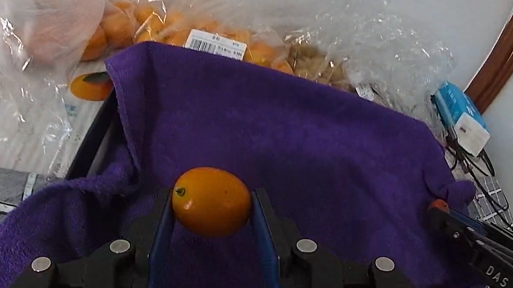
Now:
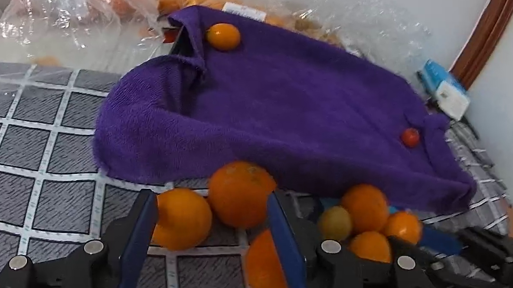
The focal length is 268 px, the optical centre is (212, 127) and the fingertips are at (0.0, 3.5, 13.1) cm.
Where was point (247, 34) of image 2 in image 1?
[217, 82]
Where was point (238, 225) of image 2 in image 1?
out of view
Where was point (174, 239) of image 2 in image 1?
out of view
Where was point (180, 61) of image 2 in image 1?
[80, 189]
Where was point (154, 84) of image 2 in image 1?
[34, 240]
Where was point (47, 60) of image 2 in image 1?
out of view
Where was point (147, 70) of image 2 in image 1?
[26, 217]
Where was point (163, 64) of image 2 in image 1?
[54, 196]
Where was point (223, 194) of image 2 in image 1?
out of view
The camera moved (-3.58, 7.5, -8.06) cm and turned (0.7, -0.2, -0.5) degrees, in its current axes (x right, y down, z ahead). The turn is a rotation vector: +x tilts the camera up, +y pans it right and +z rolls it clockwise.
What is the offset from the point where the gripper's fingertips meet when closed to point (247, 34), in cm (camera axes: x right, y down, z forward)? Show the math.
Match in image 1: (217, 82)
Lens distortion: too large to triangulate
Estimated depth: about 30.3 cm
Right of the camera: about 4.2 cm
Down from the camera: about -11.1 cm
From the fingertips = (right, down, depth) - fingertips = (4.2, -11.1, 30.3) - (0.0, 3.5, 13.1) = (4.2, -14.6, 17.2) cm
Would closing now pinch that exact spot? no
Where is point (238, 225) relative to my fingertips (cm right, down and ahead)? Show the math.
Match in image 1: out of view, so can't triangulate
Estimated depth: about 14.3 cm
Right of the camera: about 1.5 cm
Down from the camera: about 5.5 cm
From the fingertips = (right, down, depth) - fingertips = (1.5, 5.5, 14.3) - (0.0, 3.5, 13.1) = (1.5, 2.0, 1.2) cm
Would closing now pinch that exact spot? no
